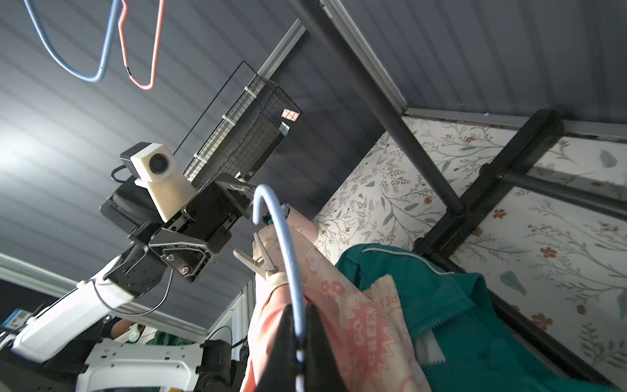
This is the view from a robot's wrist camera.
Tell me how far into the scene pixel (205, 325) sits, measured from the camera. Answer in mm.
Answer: 832 millimetres
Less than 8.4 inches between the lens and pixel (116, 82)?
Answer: no
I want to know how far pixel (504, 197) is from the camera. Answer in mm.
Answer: 347 millimetres
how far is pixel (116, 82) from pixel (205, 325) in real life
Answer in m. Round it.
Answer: 0.78 metres
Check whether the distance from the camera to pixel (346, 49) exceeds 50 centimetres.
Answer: no
